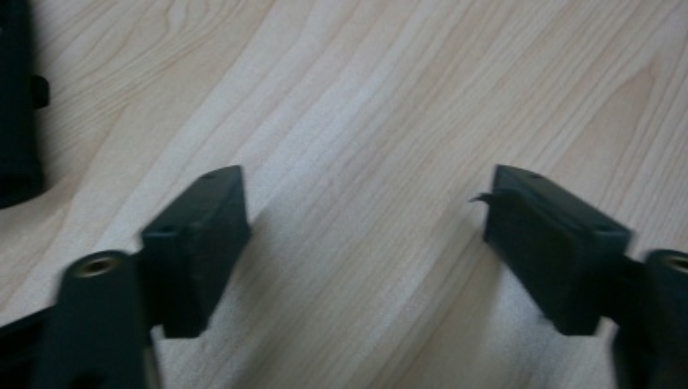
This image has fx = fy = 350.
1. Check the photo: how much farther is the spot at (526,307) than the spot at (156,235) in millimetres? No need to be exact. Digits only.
37
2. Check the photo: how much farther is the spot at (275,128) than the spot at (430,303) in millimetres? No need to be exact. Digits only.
21
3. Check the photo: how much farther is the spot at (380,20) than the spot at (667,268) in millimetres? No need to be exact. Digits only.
80
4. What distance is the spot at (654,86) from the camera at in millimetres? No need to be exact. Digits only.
129
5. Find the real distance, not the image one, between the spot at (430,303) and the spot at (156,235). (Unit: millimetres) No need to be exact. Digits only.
72
